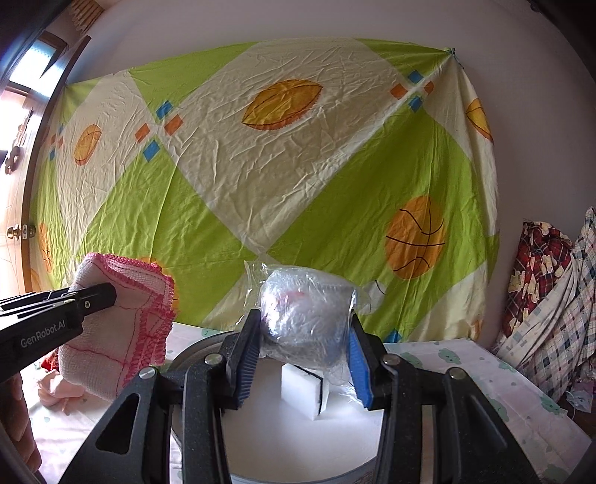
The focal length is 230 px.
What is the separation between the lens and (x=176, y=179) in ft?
1.243

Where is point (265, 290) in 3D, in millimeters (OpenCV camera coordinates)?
(-19, 19, 122)

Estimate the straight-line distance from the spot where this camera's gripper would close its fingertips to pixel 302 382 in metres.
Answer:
0.138

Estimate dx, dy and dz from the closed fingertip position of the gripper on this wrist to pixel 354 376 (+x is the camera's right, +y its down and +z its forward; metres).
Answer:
(0.021, 0.013, -0.045)

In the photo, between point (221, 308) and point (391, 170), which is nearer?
point (391, 170)

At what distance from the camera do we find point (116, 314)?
0.418 feet

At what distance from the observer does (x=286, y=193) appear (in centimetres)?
38.9

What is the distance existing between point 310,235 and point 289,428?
12.20 inches

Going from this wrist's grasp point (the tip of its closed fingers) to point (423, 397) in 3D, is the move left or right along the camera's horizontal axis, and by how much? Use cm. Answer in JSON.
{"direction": "right", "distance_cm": 4.2}

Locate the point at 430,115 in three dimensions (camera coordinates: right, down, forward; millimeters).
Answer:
(283, -305, 369)

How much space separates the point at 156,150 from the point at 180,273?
0.263m

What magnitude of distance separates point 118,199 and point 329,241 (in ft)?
1.560

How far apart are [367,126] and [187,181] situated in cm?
35.6

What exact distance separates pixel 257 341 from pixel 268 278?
0.038 meters

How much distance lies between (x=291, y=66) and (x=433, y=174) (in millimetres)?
365

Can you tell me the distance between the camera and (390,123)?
0.362 meters

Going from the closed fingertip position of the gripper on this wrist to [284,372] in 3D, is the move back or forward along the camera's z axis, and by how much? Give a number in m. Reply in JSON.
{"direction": "forward", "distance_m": 0.114}

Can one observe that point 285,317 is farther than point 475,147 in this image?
No

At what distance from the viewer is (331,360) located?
104mm

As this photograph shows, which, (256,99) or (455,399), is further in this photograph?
(256,99)

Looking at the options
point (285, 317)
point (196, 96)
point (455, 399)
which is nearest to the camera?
point (455, 399)

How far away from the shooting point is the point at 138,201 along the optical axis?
38.3 cm

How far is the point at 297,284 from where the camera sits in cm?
11.6

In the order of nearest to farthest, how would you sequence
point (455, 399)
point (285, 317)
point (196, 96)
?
point (455, 399) < point (285, 317) < point (196, 96)

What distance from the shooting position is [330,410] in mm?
233

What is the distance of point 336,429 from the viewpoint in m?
0.199

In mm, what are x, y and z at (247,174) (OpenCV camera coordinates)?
(-95, -146, 380)
